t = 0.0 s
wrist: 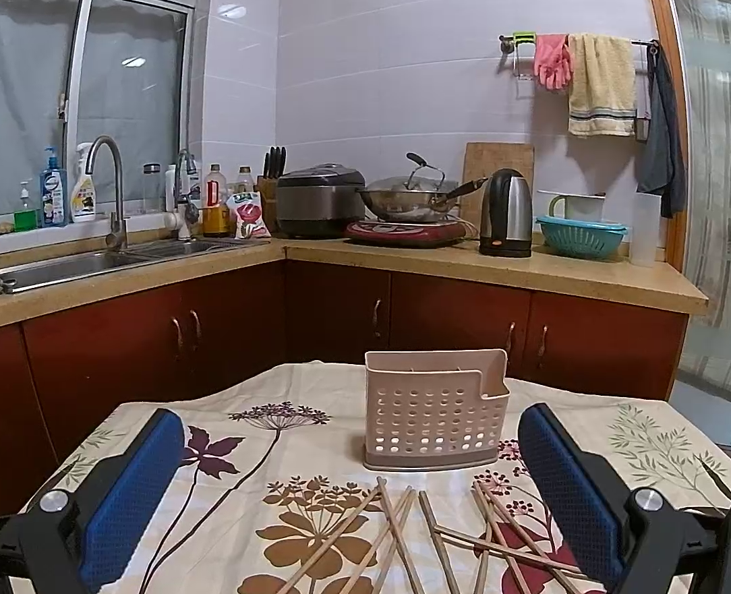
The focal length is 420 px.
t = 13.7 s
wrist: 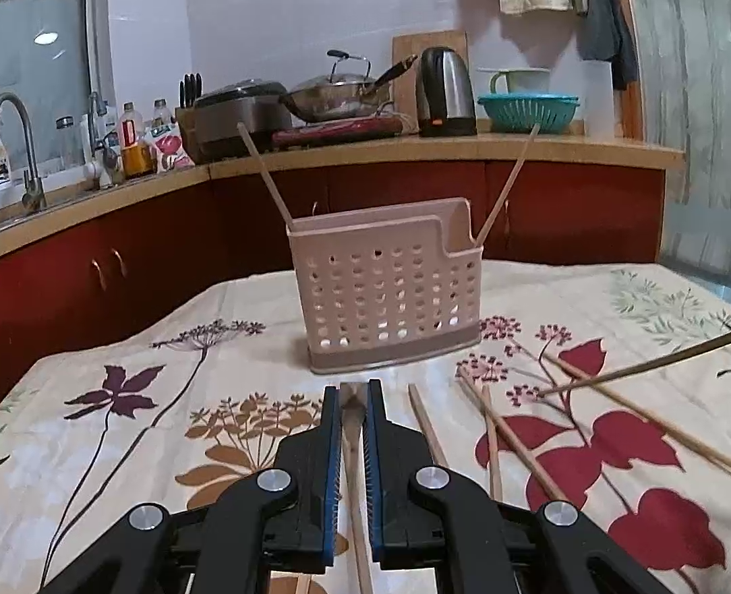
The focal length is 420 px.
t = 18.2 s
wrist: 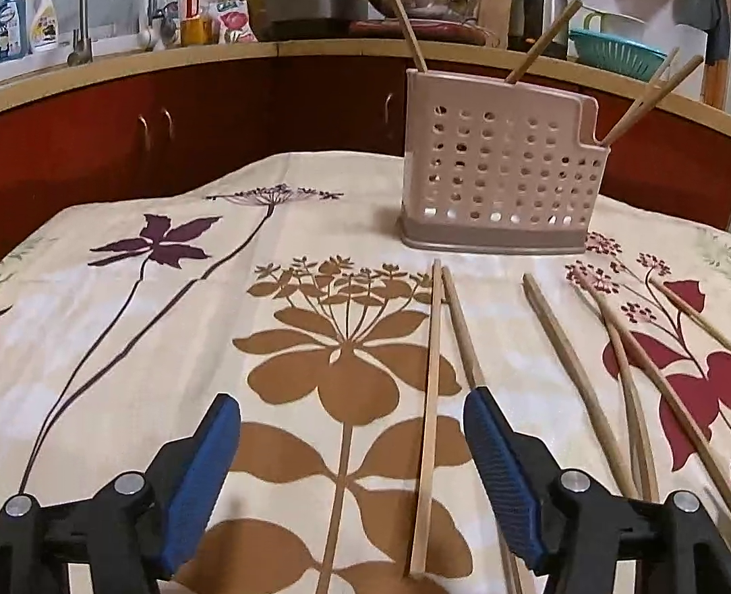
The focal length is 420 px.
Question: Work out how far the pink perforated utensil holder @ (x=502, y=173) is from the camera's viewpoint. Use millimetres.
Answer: 311 millimetres

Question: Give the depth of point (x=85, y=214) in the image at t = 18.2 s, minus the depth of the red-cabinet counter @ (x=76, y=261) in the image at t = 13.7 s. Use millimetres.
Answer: -278 millimetres

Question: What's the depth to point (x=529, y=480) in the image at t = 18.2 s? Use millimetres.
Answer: 78 millimetres

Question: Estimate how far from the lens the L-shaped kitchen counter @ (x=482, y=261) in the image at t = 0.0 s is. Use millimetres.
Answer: 966 millimetres

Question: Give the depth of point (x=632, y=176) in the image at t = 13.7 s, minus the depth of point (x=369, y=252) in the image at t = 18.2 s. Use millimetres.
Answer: 311 millimetres

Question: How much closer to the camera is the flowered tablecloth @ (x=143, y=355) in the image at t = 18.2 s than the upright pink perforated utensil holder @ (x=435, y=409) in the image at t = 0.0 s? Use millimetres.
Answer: 261 millimetres

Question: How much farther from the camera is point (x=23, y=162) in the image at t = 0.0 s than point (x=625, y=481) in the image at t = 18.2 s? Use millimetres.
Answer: 873 millimetres

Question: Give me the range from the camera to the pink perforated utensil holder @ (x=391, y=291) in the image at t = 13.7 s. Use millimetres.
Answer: 384 millimetres

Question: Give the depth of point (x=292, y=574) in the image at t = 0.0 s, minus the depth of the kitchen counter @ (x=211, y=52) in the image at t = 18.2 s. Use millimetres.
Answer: -395 millimetres

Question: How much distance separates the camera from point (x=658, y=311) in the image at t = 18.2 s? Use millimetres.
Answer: 286 millimetres

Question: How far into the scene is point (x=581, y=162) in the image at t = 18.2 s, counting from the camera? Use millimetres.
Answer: 312 millimetres

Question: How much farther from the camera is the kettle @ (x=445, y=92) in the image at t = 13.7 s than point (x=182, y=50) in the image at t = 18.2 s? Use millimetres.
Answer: 205 millimetres

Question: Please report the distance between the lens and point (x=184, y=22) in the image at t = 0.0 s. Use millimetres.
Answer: 1441 millimetres

